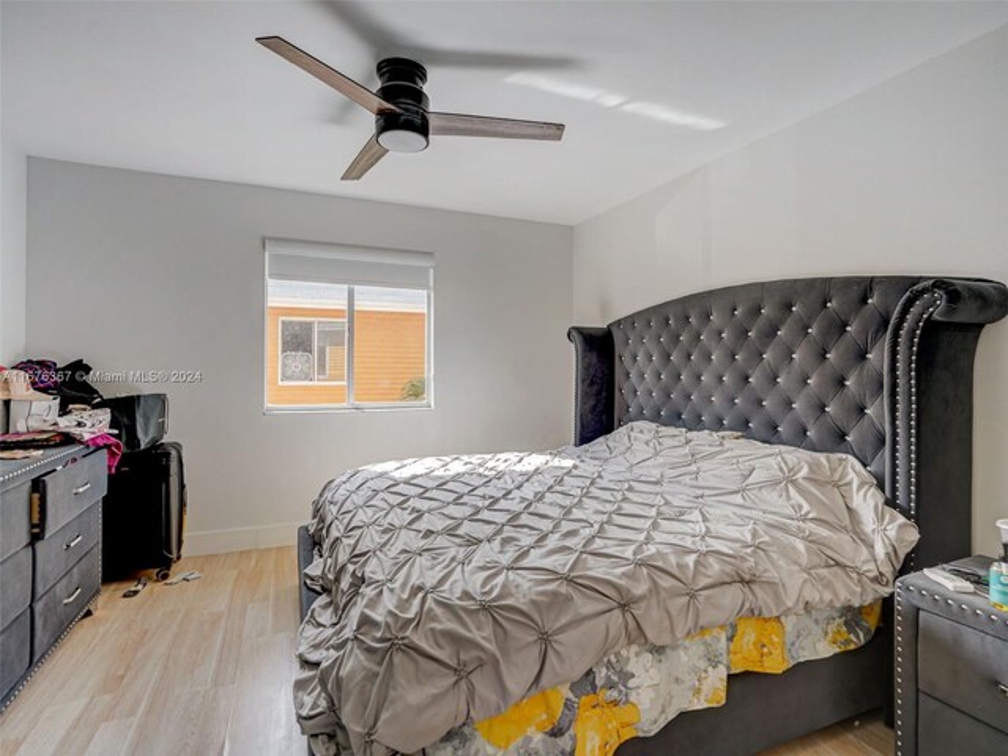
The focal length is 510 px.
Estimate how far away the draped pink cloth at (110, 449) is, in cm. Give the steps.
Edges: (84, 437), (114, 472)
Real size ≈ 23.9 cm
Apparent size = √((114 - 84)² + (472 - 437)²) = 46 px
Distance from the camera = focal length × real size / apparent size = 510 × 23.9 / 46 = 265.0 cm
